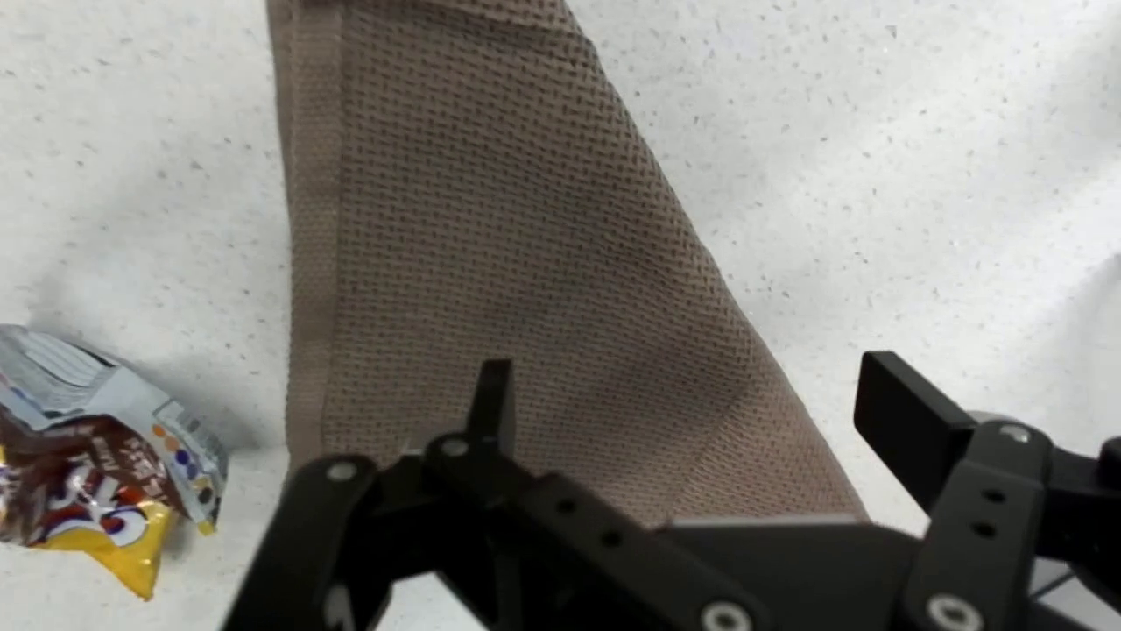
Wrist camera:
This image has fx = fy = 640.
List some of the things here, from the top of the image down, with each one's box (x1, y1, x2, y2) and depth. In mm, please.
brown cloth: [270, 0, 861, 523], 241 mm
crumpled snack wrapper: [0, 324, 228, 599], 222 mm

